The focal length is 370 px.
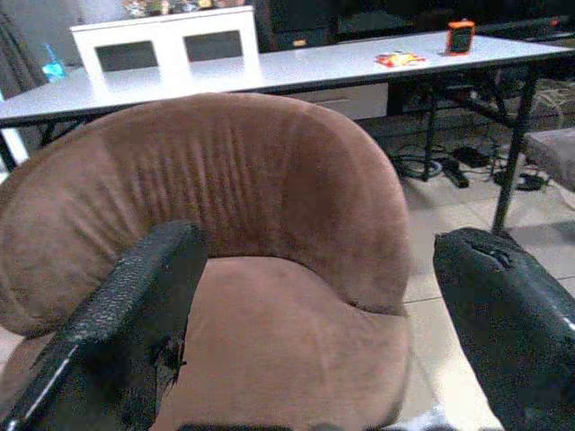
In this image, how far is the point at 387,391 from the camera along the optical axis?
1.932 feet

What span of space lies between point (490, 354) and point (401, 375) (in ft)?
2.031

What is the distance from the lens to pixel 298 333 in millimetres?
665

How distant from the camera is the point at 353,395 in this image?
0.572 metres

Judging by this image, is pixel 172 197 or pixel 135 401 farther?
pixel 172 197

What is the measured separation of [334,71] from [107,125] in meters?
0.616

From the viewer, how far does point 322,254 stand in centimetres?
75.6

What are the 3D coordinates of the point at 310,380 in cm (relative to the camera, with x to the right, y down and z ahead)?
(3.2, 26.6, 58.8)

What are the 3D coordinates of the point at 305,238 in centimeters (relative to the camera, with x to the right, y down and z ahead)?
(3.3, 4.9, 79.2)

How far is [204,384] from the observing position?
0.586 meters

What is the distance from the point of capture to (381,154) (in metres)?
0.713

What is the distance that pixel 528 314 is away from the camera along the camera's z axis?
64mm

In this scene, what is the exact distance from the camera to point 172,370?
0.077 m

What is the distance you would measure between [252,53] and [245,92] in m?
0.665

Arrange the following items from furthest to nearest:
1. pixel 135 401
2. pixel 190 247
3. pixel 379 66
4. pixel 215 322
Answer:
1. pixel 379 66
2. pixel 215 322
3. pixel 190 247
4. pixel 135 401

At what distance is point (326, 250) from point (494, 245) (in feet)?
2.168

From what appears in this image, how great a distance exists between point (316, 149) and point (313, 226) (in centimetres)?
16.0

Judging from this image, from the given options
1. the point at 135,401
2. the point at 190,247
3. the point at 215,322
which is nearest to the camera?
the point at 135,401

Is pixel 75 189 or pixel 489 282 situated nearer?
pixel 489 282

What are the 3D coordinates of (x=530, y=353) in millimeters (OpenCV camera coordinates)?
(42, 24, 63)

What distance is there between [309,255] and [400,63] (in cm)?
64.5

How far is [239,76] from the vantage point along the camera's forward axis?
3.645 ft

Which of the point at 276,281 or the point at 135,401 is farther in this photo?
the point at 276,281
